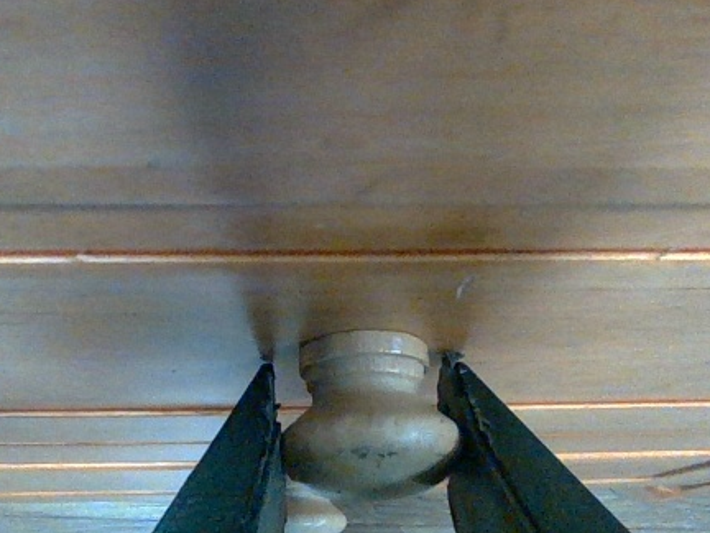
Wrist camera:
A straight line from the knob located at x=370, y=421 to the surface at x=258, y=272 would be 2.3 centimetres long.
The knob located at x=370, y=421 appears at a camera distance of 7.7 centimetres.
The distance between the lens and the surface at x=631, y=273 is 7.1 centimetres.
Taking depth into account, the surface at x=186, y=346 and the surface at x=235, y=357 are 0.9 centimetres apart.
